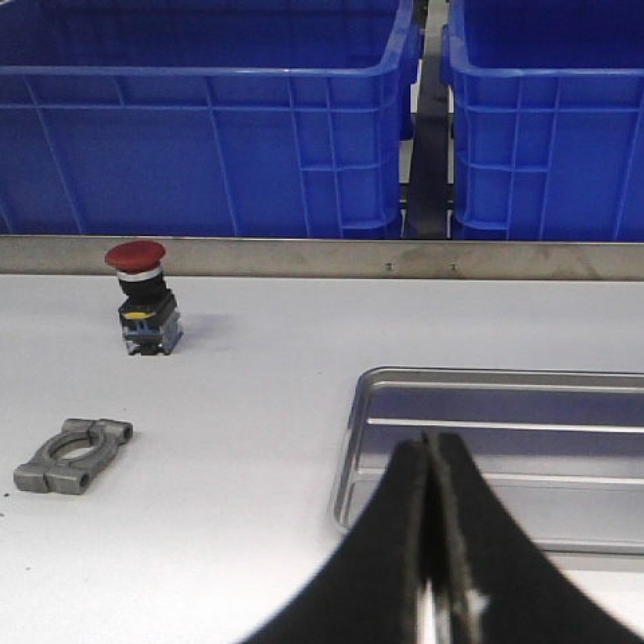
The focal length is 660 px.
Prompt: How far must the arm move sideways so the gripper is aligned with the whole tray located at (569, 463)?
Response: 0.081 meters to the right

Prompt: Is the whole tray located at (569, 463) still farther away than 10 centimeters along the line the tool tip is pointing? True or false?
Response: true

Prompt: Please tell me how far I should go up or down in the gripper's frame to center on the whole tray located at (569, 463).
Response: 0.142 meters down

